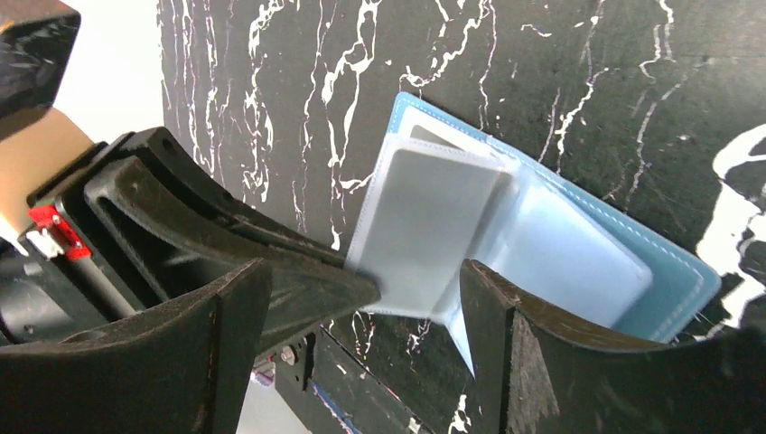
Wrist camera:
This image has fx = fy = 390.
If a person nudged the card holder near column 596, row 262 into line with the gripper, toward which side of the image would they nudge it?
left
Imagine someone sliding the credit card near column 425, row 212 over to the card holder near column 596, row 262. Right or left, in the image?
right
